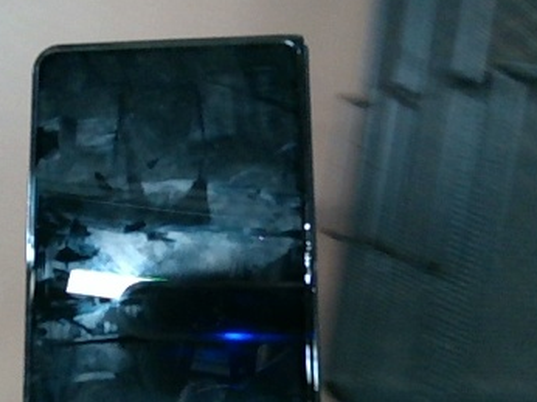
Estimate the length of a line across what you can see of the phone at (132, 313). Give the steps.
True size: about 7.1 cm
Endpoints: (28, 313), (315, 313)
Size in the image = 315 - 28 = 287 px
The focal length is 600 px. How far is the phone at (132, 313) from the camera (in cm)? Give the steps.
Depth = focal length * true size / size in the image = 600 * 7.1 / 287 = 14.8 cm
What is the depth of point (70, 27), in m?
0.359
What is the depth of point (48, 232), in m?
0.153
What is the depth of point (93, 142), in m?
0.154
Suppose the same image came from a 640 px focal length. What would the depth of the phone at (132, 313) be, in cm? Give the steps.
Depth = focal length * true size / size in the image = 640 * 7.1 / 287 = 15.8 cm
